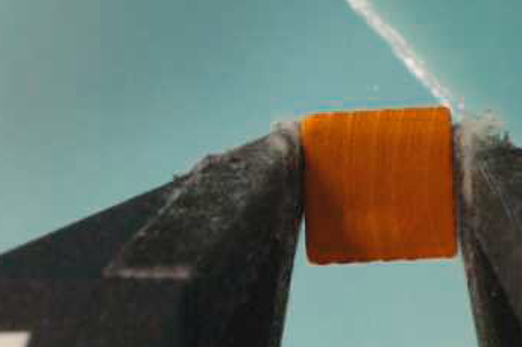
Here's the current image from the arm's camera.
- I'm about to grab the block. How wide is it, in millimeters? Roughly is fine. Reply in plain English.
- The physical width of the block comes out to 21 mm.
- Range to the block, in millimeters? Roughly is fine. Reply in plain English.
- By my estimate, the block is 138 mm from the camera.
